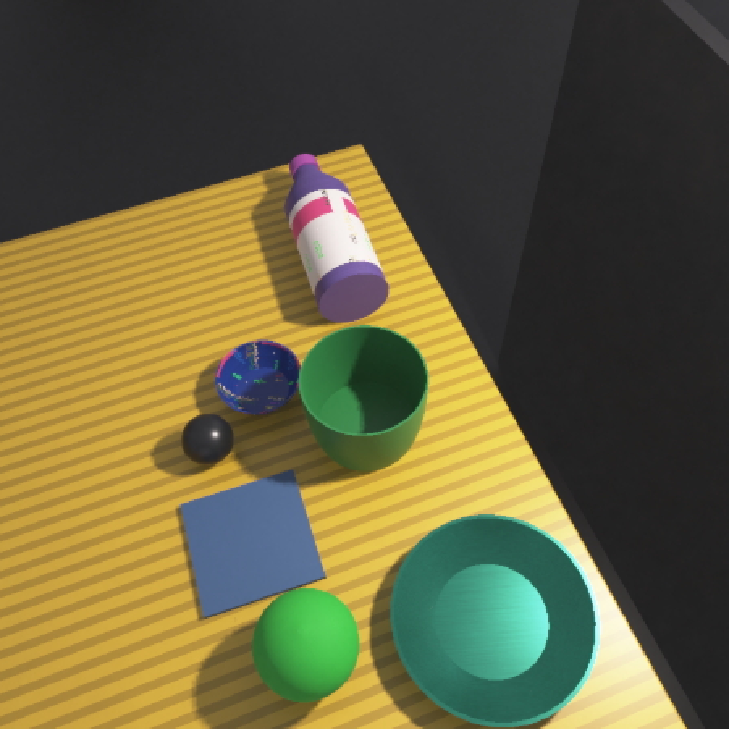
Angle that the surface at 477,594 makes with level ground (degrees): 0
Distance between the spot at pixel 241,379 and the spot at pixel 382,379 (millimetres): 127
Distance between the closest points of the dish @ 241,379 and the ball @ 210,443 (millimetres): 12
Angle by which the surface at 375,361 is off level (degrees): 84
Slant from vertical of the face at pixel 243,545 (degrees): 90
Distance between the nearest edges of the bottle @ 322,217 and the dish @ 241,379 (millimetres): 46
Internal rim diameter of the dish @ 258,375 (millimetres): 71
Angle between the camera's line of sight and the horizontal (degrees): 57
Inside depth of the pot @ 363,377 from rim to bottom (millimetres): 75
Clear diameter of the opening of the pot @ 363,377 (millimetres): 97
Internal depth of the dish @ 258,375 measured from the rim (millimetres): 23
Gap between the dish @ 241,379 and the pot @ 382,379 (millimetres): 14
